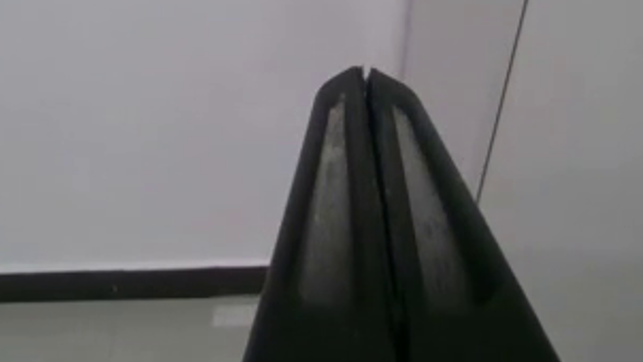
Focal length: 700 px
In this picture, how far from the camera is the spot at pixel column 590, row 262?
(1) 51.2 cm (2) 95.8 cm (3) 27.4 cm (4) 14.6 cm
1
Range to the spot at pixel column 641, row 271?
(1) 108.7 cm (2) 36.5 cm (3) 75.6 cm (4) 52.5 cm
4
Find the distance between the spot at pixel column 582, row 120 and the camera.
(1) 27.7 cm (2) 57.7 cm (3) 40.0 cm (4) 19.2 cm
3
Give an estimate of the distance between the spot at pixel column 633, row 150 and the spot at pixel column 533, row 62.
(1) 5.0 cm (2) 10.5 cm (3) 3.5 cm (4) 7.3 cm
2
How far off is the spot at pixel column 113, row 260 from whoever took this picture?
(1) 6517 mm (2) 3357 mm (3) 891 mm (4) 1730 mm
3
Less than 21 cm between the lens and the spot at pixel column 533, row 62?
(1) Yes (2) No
2
